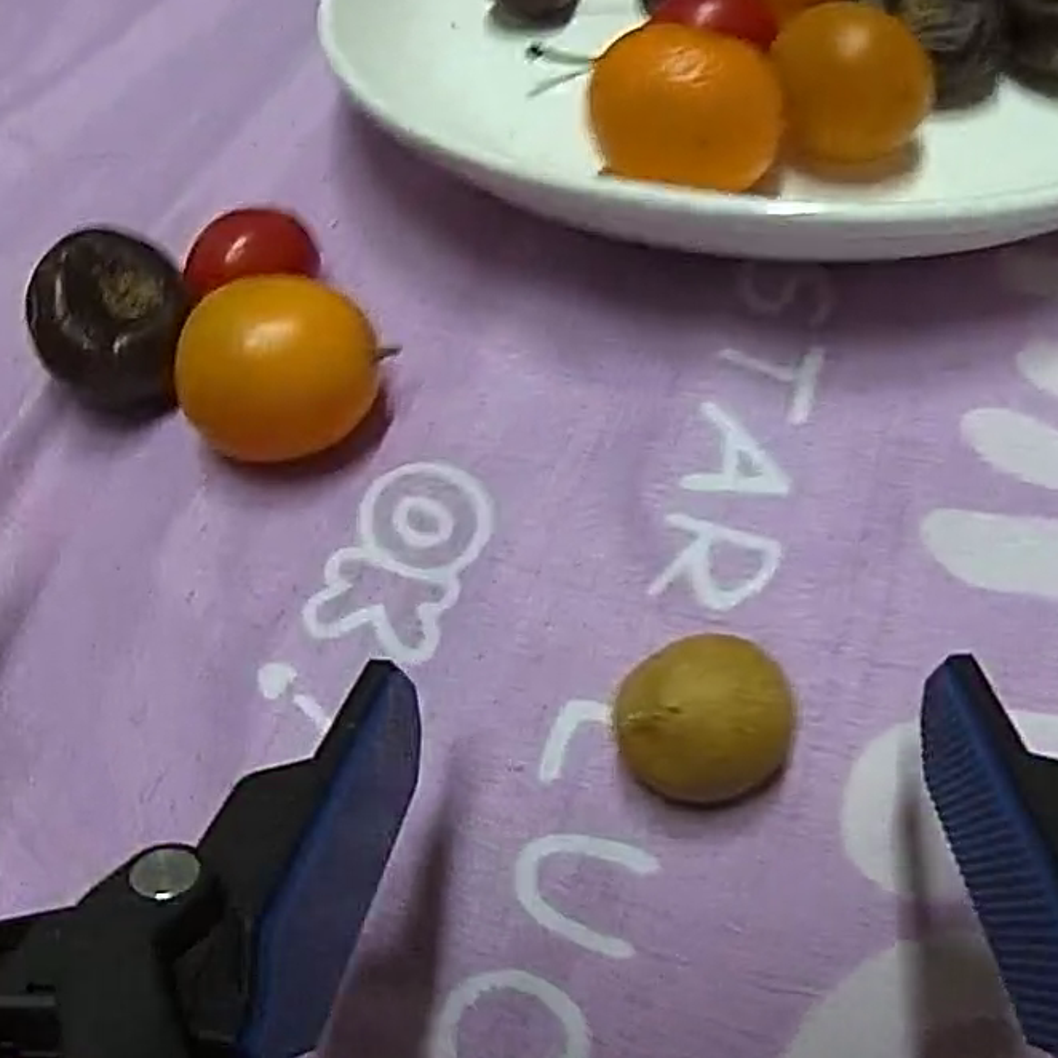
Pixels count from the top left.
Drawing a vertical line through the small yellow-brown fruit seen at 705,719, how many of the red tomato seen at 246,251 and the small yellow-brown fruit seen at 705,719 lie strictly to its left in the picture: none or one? one
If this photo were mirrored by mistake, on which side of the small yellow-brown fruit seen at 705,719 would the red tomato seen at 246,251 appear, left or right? right
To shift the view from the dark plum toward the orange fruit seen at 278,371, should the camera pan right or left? right
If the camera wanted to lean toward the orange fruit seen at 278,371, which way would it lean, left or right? left
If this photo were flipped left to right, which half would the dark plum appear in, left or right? right
